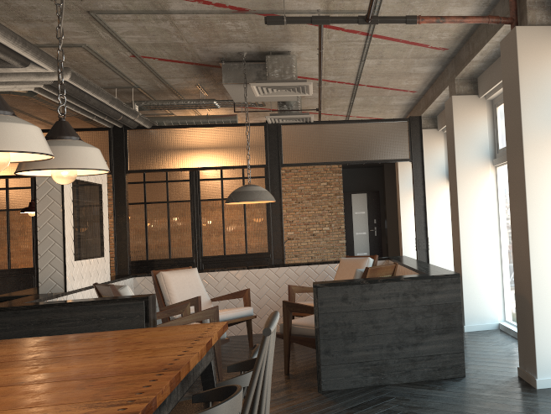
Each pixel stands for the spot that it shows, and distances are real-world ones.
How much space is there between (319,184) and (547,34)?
31.9 ft

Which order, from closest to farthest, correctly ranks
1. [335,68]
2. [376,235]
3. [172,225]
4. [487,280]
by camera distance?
[487,280], [335,68], [172,225], [376,235]

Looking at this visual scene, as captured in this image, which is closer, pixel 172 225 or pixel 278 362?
pixel 278 362

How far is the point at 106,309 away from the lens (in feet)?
18.4

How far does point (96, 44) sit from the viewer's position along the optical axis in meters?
7.13

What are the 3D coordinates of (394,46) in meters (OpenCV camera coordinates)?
(1.22, -1.67, 7.17)

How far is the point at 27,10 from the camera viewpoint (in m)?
6.11

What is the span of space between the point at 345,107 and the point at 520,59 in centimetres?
610

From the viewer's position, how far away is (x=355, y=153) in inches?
383

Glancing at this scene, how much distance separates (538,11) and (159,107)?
5.50 metres

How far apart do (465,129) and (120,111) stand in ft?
12.8

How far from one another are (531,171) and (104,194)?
189 inches

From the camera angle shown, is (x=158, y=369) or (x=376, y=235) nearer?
(x=158, y=369)

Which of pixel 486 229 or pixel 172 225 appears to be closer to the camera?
pixel 486 229

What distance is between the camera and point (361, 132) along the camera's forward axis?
31.9 ft

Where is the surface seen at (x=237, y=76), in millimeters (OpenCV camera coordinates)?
(-377, -1403, 7815)

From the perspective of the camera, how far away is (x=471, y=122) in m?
7.64

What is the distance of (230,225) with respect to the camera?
35.6 ft

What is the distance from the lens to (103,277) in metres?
7.91

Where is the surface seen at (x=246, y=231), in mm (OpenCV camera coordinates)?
(-385, 358, 10823)

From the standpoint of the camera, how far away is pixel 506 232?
24.3ft

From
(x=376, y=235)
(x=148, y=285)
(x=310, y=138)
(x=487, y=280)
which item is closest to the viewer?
(x=487, y=280)

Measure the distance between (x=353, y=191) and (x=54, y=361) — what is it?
46.7ft
